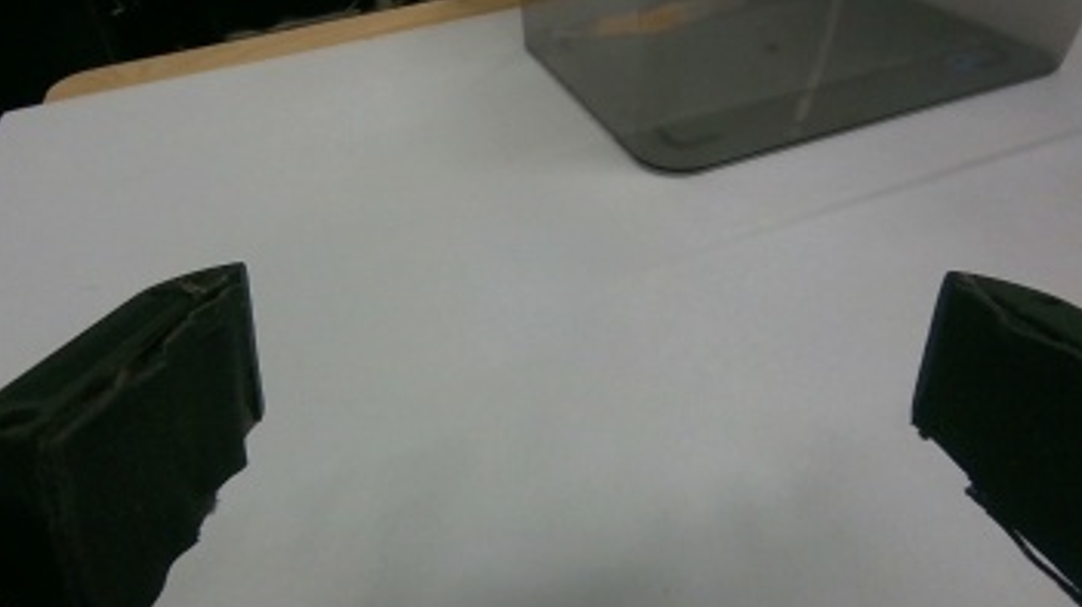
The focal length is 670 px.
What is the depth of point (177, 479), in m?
0.07
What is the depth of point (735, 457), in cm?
17.4
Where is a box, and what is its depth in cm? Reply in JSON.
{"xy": [747, 26], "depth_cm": 23.6}
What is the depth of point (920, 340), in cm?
19.9
